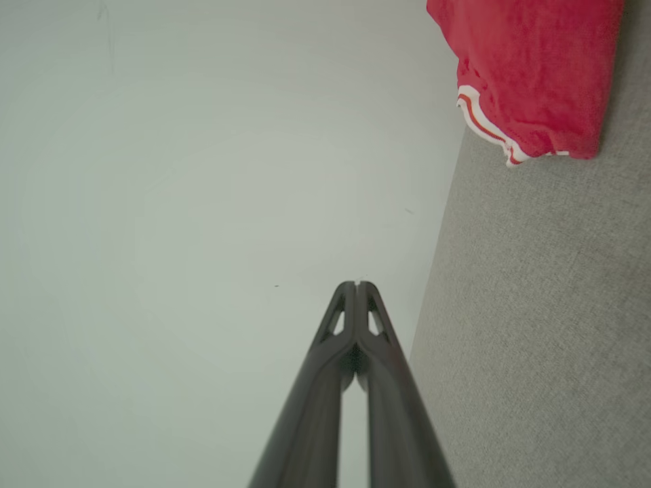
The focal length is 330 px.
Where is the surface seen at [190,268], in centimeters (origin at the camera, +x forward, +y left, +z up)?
(50.0, 19.3, -3.6)

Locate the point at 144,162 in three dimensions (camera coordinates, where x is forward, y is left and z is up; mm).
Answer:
(467, 242, 109)

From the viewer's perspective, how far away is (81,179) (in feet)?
1.585

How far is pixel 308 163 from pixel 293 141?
33 mm

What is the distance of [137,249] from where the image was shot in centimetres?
50.3

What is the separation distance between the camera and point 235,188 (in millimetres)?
447

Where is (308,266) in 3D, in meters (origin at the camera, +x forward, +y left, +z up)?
(0.490, 0.023, -0.033)

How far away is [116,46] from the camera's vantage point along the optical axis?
1.375 ft

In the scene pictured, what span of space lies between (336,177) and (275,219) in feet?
0.340

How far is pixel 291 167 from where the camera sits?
1.438ft

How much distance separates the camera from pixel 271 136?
433 millimetres

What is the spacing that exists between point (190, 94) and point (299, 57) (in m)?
0.146

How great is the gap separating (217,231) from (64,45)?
28.4cm

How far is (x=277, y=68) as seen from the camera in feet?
1.373

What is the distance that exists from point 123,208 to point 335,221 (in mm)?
296

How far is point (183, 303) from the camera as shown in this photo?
52.0cm

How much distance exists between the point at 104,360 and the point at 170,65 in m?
0.463

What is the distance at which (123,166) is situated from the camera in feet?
1.549
